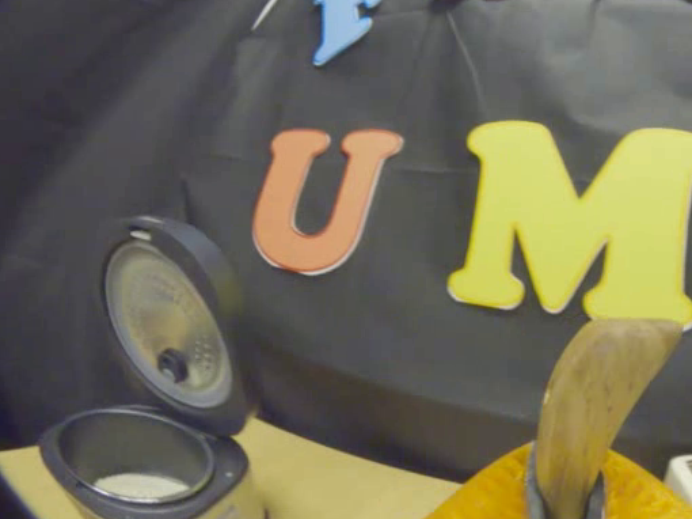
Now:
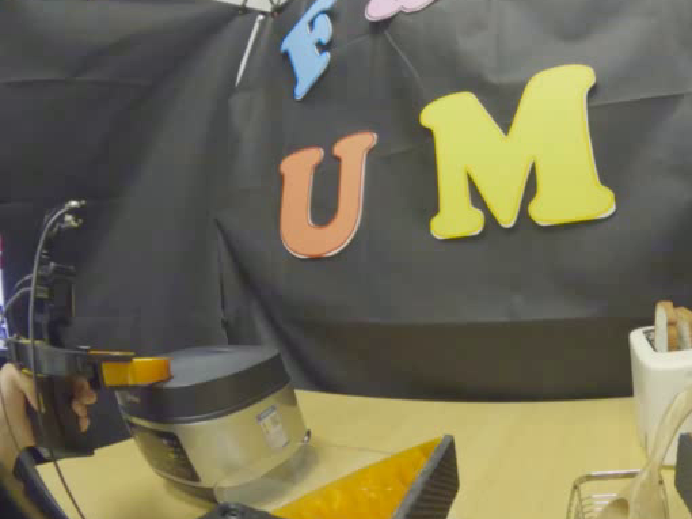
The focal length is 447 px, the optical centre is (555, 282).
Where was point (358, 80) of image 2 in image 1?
[398, 64]
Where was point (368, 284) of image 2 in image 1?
[353, 326]
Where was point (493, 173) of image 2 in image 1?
[550, 240]
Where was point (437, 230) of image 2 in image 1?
[457, 288]
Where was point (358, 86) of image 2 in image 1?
[396, 71]
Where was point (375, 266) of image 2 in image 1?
[365, 307]
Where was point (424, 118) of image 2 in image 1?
[473, 141]
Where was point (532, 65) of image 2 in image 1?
[632, 116]
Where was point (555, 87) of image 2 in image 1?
[659, 156]
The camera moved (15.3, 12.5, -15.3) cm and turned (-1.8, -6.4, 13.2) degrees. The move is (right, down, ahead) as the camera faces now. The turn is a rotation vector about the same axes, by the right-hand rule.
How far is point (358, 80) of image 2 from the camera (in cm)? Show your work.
Match in image 1: (398, 64)
Lens distortion: too large to triangulate
Depth by eye: about 90.1 cm
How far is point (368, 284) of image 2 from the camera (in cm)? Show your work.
Match in image 1: (353, 326)
Lens distortion: too large to triangulate
Depth by eye: about 87.1 cm
